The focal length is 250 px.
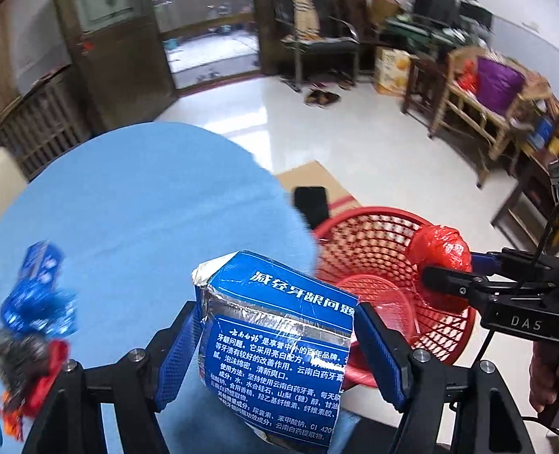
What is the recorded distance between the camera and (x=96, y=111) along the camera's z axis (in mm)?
1304

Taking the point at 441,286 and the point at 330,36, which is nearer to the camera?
the point at 441,286

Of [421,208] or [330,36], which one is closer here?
[421,208]

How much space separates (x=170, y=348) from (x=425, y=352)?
0.293 ft

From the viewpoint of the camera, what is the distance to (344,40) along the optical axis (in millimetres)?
1611

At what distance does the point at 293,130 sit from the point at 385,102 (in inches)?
37.63

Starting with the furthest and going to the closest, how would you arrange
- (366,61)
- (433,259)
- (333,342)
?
(366,61) → (433,259) → (333,342)

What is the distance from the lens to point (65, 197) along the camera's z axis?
356mm

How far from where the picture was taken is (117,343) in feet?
0.630

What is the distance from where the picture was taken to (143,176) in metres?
0.351

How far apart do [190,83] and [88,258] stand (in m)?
2.753

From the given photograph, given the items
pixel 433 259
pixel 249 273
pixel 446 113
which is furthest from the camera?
pixel 446 113

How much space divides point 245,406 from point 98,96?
2.019 metres

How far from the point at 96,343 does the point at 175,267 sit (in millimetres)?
128

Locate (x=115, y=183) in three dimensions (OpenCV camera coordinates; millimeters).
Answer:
(-275, -78, 352)

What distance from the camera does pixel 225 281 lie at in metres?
0.105

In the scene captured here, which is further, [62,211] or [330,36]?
[330,36]

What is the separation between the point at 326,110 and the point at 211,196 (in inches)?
66.04

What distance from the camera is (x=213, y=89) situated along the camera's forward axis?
2210mm

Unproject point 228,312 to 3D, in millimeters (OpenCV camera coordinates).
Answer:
(-21, 35, 97)

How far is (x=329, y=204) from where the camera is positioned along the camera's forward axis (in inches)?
20.47

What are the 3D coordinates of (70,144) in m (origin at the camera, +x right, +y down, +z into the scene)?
(-1.746, -0.728, 1.466)

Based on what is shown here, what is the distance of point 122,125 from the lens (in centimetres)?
159.2
